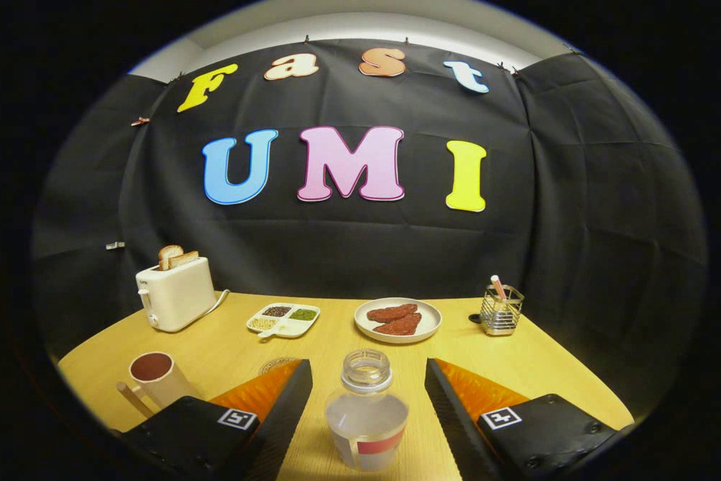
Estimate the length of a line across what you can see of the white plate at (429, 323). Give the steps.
Real size ≈ 19.0 cm
Opposite edges: (355, 320), (441, 320)
Apparent size = 441 - 355 = 86 px
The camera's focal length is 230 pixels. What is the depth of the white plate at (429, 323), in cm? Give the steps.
Depth = focal length × real size / apparent size = 230 × 19.0 / 86 = 50.8 cm
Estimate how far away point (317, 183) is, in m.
0.691
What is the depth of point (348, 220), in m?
0.727
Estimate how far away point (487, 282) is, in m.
0.816
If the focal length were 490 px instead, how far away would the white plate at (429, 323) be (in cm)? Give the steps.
Depth = focal length × real size / apparent size = 490 × 19.0 / 86 = 108.3 cm
